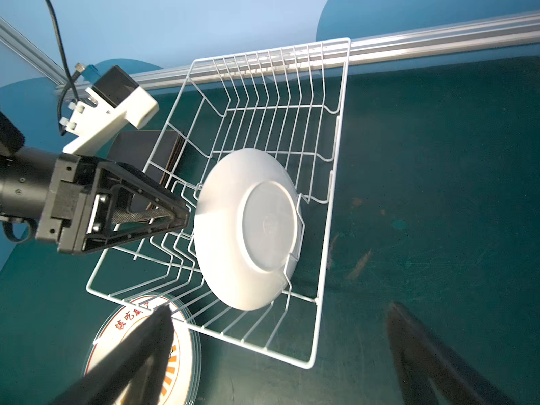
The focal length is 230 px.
The z-distance from the camera to the point at <255, 368> is 342 mm.
The estimated depth of the point at <92, 35> from the camera is 550 mm.
The point at <416, 224> appears at a camera distance of 343 mm.
Of the point at <12, 214> and the point at <261, 20>, the one farther from the camera is the point at <261, 20>.
Relative to the camera, the point at <69, 21> sits at a depth of 531 mm.
The camera sees the point at <45, 174> at a depth of 181 mm.
